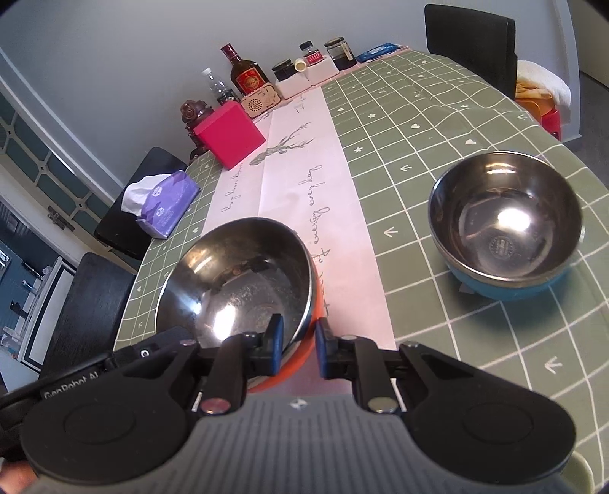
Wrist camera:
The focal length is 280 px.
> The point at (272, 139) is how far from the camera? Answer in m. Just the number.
0.604
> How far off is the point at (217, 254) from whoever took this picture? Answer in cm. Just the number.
19.2
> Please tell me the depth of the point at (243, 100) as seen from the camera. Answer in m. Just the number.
0.769
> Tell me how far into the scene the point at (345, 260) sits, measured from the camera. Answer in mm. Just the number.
302
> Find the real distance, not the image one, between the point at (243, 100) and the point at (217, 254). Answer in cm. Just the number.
75.7
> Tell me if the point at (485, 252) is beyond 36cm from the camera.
No.
